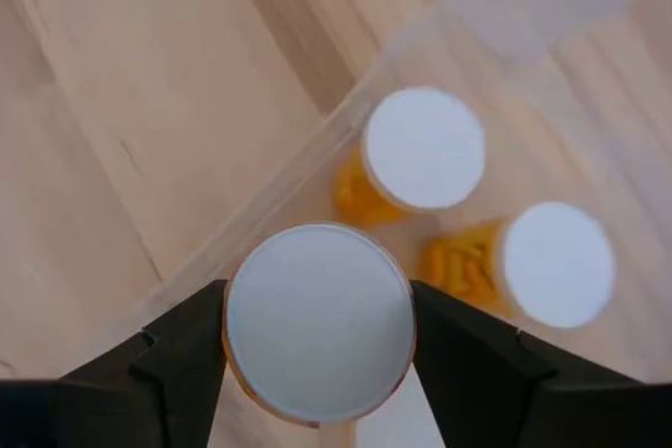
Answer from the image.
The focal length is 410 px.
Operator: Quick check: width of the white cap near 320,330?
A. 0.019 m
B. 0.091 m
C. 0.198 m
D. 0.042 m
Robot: D
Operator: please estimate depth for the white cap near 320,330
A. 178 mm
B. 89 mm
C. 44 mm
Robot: B
